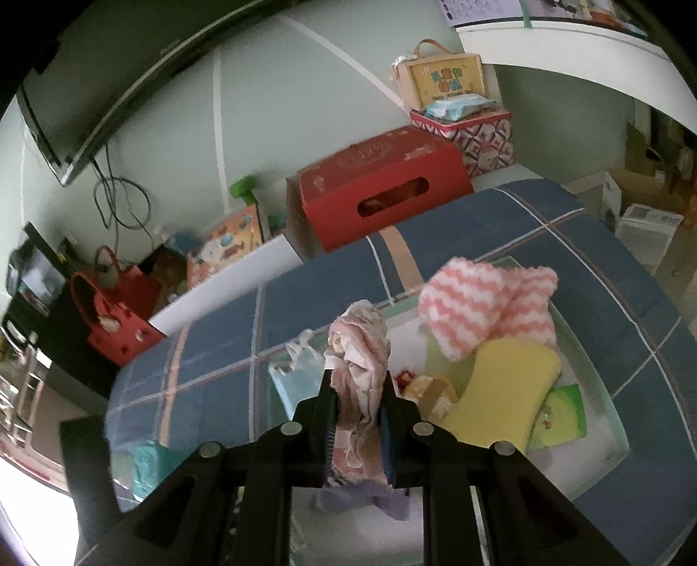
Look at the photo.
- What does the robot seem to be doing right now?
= It seems to be picking up or putting down a cloth at a bin of mixed items.
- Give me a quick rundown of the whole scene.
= A black gripper is holding a bunched pinkish cloth over a pale, shallow bin of soft items on a table with a dark blue checked cover. A red box with a cutout handle and other boxes sit along the back, near a pale green wall. A dark screen is at the upper left, and a red handbag is on the left.
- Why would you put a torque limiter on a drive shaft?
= It slips or disconnects under overload so the motor and gears don't get damaged.
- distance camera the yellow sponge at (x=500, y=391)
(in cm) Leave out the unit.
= 16.5
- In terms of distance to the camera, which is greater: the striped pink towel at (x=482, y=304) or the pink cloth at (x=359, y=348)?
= striped pink towel
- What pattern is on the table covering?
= Dark blue with white and tan crossing stripes
